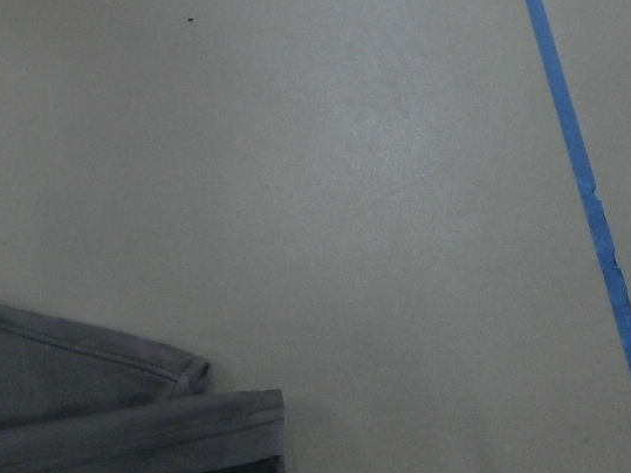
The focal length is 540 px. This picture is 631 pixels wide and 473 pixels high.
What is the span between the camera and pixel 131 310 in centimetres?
28.6

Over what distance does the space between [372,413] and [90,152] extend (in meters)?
0.22

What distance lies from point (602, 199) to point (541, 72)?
85 millimetres

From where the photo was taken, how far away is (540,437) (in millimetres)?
265

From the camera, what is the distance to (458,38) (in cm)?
33.5

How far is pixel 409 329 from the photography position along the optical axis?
281 millimetres

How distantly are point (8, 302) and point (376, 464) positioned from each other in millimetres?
211

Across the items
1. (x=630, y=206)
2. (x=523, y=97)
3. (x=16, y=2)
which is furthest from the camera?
(x=16, y=2)

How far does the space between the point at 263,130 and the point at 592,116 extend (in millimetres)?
190

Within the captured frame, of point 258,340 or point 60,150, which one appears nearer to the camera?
point 258,340

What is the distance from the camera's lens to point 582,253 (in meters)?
0.29

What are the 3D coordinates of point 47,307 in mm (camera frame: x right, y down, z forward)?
(-145, 38, 287)

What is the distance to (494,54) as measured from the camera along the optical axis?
1.087 ft

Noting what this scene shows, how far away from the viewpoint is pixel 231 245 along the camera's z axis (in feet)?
0.97

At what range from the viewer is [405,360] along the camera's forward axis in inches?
10.90

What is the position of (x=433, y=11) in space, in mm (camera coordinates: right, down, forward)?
(74, -142, 342)

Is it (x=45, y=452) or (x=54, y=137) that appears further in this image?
(x=54, y=137)

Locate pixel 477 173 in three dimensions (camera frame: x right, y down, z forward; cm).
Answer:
(9.1, -3.5, 30.7)

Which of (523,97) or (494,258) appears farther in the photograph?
(523,97)

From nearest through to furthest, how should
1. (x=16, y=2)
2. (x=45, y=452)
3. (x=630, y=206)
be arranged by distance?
(x=45, y=452) < (x=630, y=206) < (x=16, y=2)

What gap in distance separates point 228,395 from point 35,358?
104 mm

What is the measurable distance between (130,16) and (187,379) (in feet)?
0.76

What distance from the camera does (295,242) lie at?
29.7cm
